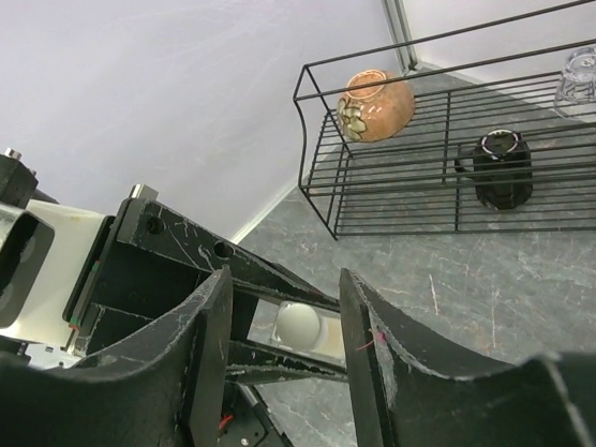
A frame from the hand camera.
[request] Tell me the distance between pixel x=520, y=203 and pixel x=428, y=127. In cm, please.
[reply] About 25.8 cm.
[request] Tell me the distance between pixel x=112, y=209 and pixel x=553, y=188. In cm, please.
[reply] About 75.2 cm.
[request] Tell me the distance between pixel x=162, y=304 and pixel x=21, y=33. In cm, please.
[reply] About 56.0 cm.
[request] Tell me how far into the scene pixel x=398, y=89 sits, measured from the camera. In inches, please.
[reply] 25.7 in or so.
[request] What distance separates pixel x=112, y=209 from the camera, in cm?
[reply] About 76.1 cm.
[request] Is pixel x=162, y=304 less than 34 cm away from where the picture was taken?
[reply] yes
